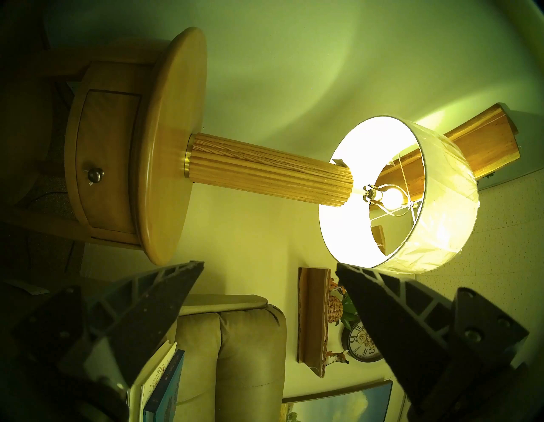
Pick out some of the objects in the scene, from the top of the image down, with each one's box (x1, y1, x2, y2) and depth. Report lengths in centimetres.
round wooden side table: [0, 28, 207, 265]; 23.0 cm
wooden wall shelf: [297, 268, 331, 378]; 126.2 cm
animal figurine: [329, 277, 346, 296]; 122.3 cm
beige leather sofa: [167, 295, 286, 422]; 65.7 cm
wicker plant pot: [327, 295, 343, 323]; 120.2 cm
round wall clock: [341, 319, 383, 362]; 134.0 cm
animal figurine: [325, 350, 349, 366]; 115.0 cm

